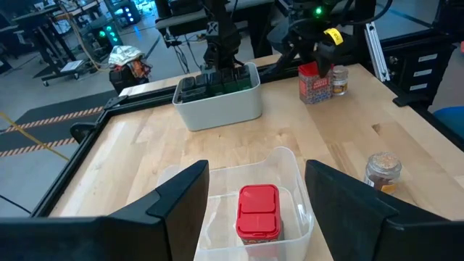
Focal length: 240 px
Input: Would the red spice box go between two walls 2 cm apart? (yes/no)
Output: No.
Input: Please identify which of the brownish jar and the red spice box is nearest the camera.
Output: red spice box
